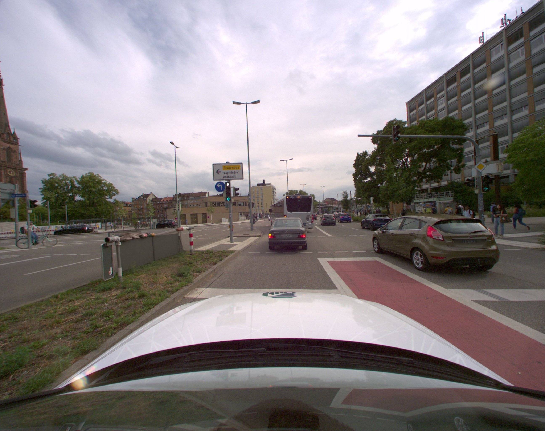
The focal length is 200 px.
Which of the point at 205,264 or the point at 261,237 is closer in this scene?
the point at 205,264

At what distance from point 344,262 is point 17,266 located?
11478mm

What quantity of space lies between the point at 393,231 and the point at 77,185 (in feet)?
342

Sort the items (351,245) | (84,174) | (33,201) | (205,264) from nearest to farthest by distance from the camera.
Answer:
(205,264), (351,245), (33,201), (84,174)

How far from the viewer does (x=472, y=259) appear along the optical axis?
443 cm

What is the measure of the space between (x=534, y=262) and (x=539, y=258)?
0.85 meters

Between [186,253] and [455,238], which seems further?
[186,253]

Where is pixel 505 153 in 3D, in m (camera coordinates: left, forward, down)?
(-14.28, 12.68, -3.72)

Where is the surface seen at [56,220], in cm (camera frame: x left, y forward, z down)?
(7585, 7048, 207)

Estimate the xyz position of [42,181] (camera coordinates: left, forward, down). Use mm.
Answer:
(79388, 69382, -11117)

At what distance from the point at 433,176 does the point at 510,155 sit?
30.3 meters

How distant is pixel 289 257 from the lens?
7.51 m

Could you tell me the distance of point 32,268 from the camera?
6895mm

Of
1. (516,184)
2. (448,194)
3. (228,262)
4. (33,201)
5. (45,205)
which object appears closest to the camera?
(228,262)

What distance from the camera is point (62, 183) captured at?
236 ft

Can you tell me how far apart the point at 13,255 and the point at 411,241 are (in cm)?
1765

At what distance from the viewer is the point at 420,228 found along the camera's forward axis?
576 centimetres

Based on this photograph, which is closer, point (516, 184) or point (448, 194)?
point (516, 184)

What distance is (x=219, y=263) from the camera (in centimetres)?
631

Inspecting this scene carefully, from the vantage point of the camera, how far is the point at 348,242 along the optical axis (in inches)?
429

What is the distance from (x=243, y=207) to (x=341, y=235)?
2049 inches

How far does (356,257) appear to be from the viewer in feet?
23.4

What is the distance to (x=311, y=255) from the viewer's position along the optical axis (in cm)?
767
